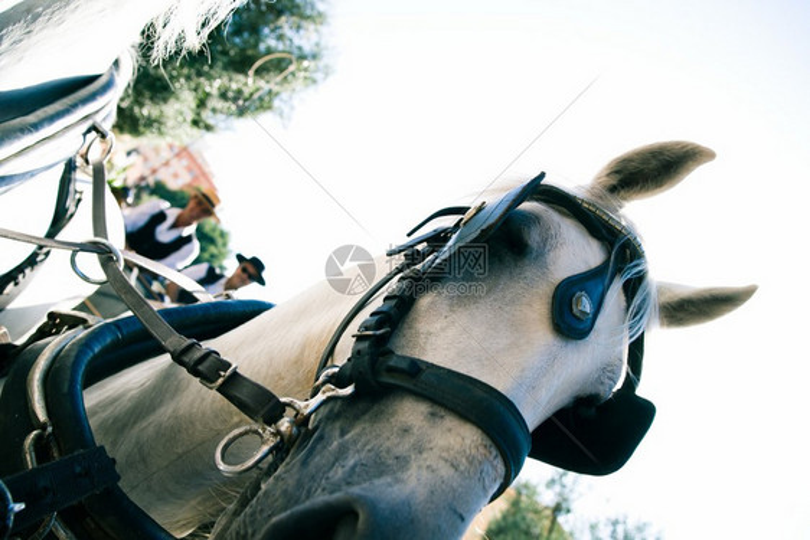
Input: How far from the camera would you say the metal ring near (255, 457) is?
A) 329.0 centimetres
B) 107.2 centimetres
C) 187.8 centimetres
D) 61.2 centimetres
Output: D
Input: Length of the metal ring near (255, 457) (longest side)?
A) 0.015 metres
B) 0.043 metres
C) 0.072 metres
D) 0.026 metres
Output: C
